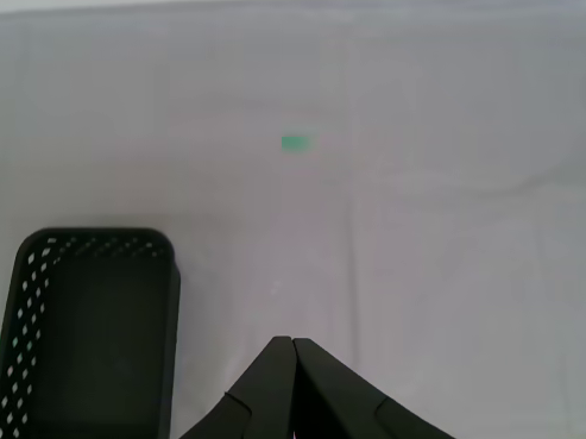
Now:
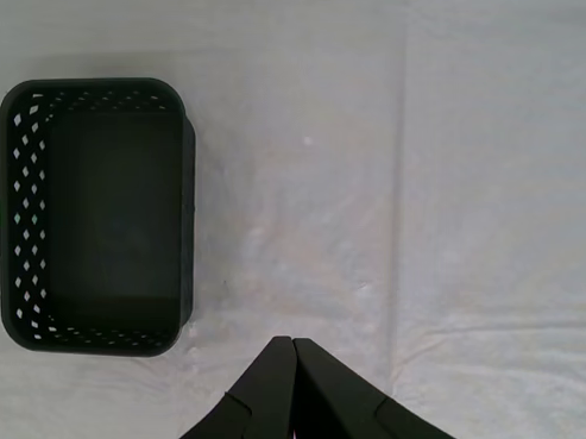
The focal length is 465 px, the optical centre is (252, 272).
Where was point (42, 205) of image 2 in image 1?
[38, 334]
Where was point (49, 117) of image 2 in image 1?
[57, 259]
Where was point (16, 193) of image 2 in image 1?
[18, 320]
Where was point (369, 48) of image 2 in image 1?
[323, 214]
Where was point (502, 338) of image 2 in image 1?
out of view
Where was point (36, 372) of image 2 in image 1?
out of view
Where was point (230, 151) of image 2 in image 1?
[210, 291]
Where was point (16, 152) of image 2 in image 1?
[24, 285]
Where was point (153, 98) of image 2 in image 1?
[148, 245]
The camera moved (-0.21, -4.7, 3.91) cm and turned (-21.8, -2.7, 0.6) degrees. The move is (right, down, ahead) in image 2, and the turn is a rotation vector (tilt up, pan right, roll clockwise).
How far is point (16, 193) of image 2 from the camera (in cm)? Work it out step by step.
In image 1: (18, 320)
Lens distortion: small
Corrected for the turn = (18, 320) rotated by (21.8, 2.7, -0.6) degrees = (37, 143)
Shift in y = 143 - 193 = -50 px
Pixels from centre = 143 - 272 = -129 px
Depth = (focal length × move down - pixels from centre × move ahead) / shift = (465 × (-4.7) - (-129) × 3.91) / (-50) = (-2185.5 - (-504.39)) / (-50) = -1681.11 / (-50) = 33.6 cm
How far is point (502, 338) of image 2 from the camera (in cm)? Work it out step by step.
In image 1: out of view, so can't triangulate
Depth by eye ≈ 35.6 cm
